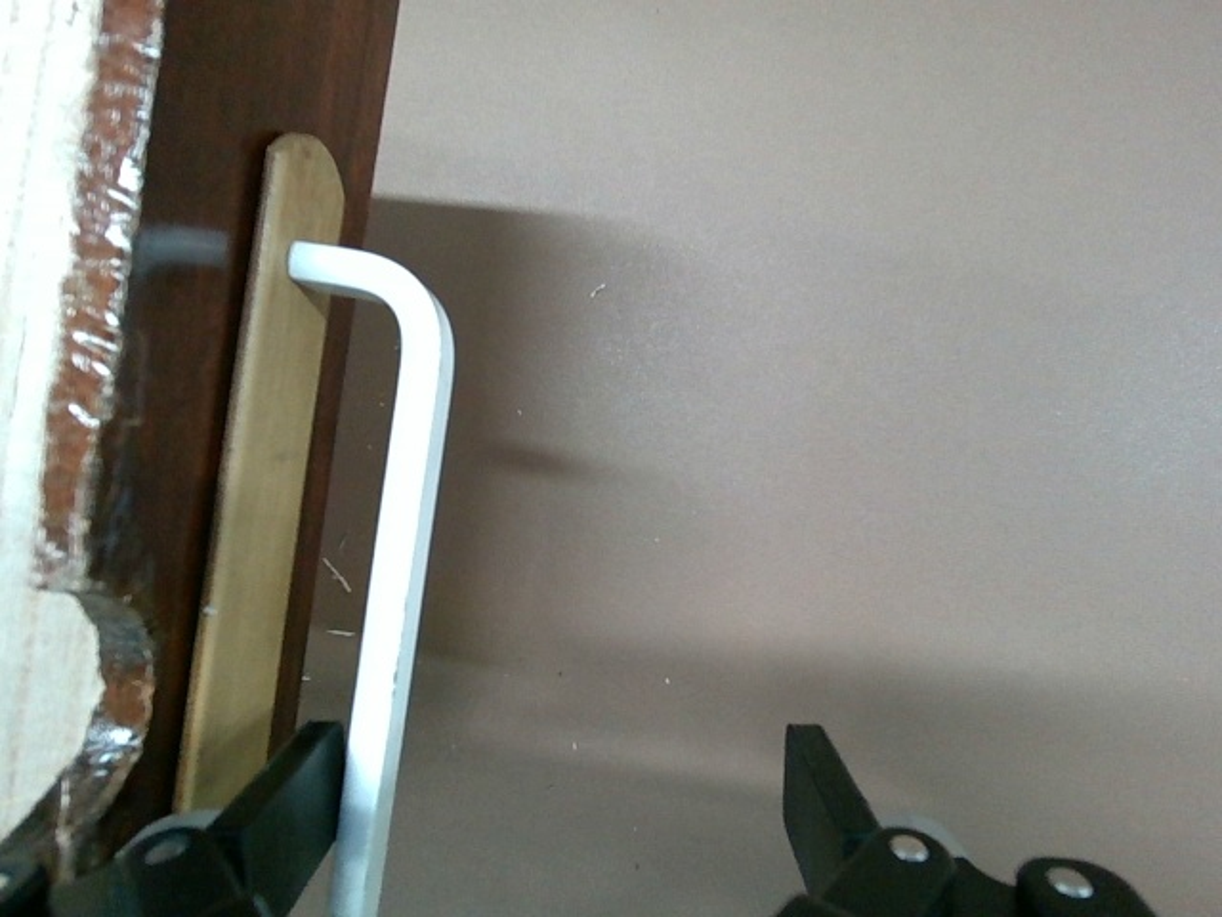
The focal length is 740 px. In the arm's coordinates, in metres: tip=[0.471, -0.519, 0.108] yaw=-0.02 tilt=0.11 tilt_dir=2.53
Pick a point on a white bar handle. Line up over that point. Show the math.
White bar handle: at (329, 268)
Where the gripper would land: (617, 624)
Gap right in the picture ≈ -0.037 m
Gap up in the picture ≈ 0.100 m
Picture right, in the arm's axes = (cos(yaw), sin(yaw)) = (cos(-0.02), sin(-0.02)) = (1.000, -0.020)
Picture up, in the arm's axes = (-sin(yaw), cos(yaw)) = (0.020, 1.000)
Move = gap right × picture right + gap up × picture up = -0.037 × (1.000, -0.020) + 0.100 × (0.020, 1.000) = (-0.035, 0.101) m
Goal = tip + move = (0.471, -0.519) + (-0.035, 0.101) = (0.436, -0.418) m
Length of the move = √((-0.035)² + 0.101²) = 0.107 m
Already lined up (within 0.02 m)? 0.107 ≥ 0.02, so no
